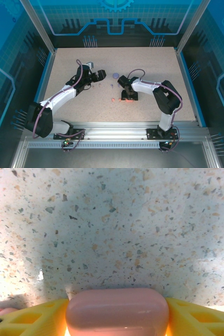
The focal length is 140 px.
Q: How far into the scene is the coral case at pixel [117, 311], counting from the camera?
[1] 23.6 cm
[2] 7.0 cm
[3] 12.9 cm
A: 2
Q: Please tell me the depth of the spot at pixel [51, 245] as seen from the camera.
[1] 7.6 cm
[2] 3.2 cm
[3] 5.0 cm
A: 1
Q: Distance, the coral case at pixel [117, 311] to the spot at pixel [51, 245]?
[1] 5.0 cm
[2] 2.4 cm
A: 1
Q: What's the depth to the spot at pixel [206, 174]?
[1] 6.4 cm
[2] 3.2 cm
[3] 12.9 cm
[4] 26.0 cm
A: 1
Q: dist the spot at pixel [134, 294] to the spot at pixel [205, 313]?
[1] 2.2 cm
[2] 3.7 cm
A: 2
